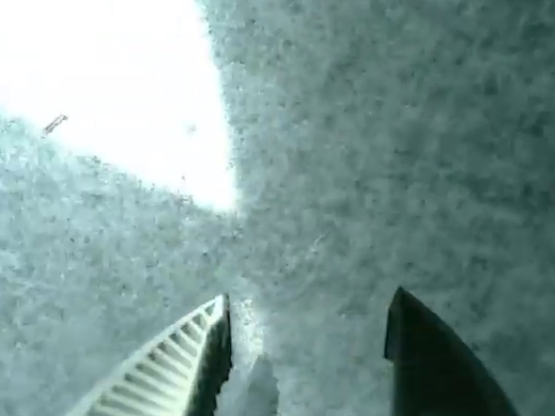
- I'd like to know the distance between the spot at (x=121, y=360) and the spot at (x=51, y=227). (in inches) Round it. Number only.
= 2
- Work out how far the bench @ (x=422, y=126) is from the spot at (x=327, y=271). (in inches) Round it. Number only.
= 2
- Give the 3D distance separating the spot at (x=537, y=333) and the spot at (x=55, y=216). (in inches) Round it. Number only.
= 5
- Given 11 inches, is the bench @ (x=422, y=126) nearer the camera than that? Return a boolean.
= true
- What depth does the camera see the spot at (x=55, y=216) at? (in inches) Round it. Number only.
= 6
